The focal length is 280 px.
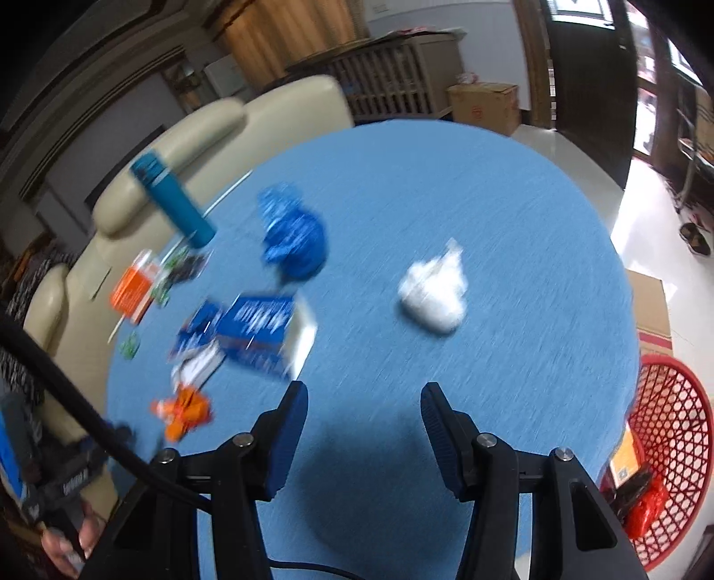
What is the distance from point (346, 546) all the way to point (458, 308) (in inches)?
7.41

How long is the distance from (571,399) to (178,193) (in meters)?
0.594

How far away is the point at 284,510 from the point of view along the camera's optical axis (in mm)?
161

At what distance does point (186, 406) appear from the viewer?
222mm

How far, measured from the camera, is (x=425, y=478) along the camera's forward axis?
0.151 m

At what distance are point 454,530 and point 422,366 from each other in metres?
0.121

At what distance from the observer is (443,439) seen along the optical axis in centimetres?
8.4

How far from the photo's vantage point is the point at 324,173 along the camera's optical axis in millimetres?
438

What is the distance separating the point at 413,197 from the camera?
0.315 metres

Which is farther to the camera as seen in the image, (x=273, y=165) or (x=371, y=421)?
(x=273, y=165)

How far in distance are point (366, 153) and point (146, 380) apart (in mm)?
521

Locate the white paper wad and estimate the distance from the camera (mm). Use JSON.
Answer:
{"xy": [433, 294], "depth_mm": 188}

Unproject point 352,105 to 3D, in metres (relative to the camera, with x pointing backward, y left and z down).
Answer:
(-1.804, 0.077, -1.742)

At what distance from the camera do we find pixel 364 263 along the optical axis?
0.275 meters

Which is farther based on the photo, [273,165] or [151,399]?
[273,165]

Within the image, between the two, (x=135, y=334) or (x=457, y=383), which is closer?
(x=457, y=383)

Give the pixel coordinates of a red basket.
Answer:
(669, 446)

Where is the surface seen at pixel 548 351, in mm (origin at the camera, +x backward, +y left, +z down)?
(-167, -137, 28)

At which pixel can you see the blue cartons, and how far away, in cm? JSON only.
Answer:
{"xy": [259, 330], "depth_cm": 21.7}

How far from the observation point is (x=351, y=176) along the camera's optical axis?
0.399 meters
